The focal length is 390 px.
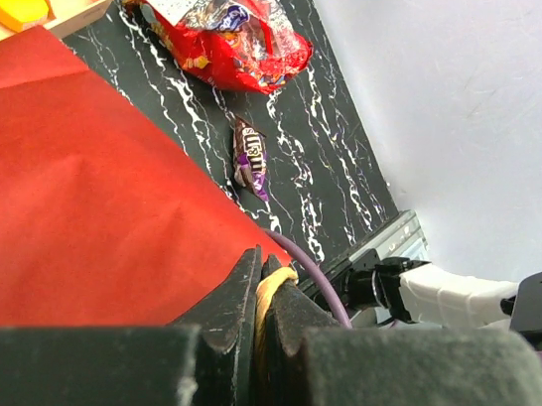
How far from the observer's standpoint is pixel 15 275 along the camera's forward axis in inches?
6.60

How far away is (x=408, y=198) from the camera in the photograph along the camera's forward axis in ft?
2.734

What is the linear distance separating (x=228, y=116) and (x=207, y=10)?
0.453 ft

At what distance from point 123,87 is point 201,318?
43.1 centimetres

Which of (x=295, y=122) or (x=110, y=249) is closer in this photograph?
(x=110, y=249)

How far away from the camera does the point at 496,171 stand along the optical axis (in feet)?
2.307

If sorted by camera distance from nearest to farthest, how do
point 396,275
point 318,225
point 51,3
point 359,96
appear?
point 51,3 → point 396,275 → point 318,225 → point 359,96

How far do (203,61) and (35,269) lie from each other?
1.290 feet

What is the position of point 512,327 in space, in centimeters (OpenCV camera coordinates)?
(15.7, 8.0, 25.0)

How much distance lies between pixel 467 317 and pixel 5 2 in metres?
0.525

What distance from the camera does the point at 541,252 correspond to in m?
0.701

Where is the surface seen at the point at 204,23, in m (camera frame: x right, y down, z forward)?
(-0.081, -0.219, 0.475)

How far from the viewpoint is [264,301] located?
0.096 metres

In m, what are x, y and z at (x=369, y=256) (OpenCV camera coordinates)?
(0.174, 0.095, 0.688)

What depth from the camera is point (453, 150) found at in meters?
0.740

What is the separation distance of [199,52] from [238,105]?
99 millimetres

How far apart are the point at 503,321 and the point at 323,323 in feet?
1.078

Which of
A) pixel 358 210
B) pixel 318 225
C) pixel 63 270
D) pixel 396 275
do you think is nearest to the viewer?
pixel 63 270

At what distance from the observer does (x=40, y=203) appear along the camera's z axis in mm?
184

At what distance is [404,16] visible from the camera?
0.723 meters

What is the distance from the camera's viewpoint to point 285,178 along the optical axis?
0.601 m

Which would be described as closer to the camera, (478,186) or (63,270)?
(63,270)
